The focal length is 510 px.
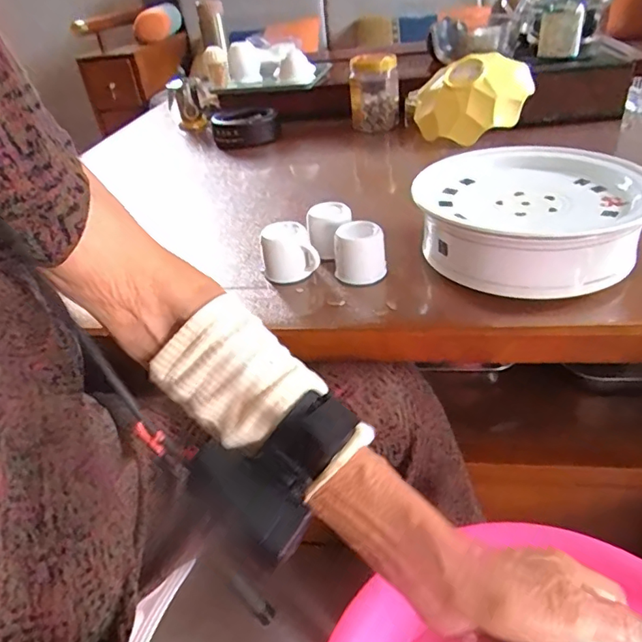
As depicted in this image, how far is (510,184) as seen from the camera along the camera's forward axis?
1.846 feet

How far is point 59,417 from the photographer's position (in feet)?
1.16

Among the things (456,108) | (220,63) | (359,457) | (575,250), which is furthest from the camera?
(220,63)

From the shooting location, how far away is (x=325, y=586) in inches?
30.80

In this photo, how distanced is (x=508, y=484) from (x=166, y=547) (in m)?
0.38

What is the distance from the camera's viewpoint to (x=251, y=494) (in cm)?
27.2

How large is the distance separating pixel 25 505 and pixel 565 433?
1.818 feet

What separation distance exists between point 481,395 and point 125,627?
1.637 feet

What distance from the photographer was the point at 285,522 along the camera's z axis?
0.27 m

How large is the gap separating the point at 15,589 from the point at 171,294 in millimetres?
194

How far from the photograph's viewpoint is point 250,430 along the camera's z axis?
0.30 m

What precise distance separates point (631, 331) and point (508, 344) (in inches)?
4.16

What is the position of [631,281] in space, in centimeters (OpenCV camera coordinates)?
(30.3, -3.9, 50.0)

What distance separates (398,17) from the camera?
6.814 feet

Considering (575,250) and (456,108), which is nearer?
(575,250)

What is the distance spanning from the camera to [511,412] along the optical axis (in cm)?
65.6

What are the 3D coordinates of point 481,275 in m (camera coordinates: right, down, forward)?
(0.150, -0.043, 0.481)

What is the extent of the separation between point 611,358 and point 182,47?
234.2cm

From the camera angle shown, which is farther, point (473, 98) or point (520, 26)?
point (520, 26)

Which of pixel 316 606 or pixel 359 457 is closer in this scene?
pixel 359 457

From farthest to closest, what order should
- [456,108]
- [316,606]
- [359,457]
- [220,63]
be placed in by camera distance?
1. [220,63]
2. [456,108]
3. [316,606]
4. [359,457]

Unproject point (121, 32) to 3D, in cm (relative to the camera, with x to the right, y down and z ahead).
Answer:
(-80.4, -115.9, 204.9)

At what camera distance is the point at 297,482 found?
287 mm
